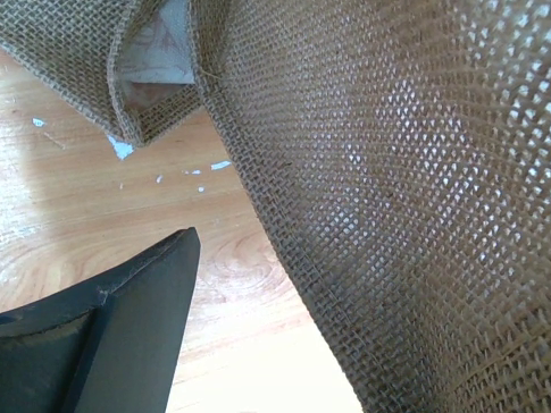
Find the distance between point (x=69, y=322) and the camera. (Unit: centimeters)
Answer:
Looks like 7.5 cm.
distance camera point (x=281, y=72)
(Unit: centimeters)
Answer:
Approximately 12.7 cm.
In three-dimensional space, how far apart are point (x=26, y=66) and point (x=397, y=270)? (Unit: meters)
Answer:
It's about 0.138 m.
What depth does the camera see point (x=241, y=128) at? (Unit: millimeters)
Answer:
Looks like 148 mm.
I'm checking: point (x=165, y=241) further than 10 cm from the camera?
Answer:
Yep
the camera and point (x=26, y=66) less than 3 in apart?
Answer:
Nope
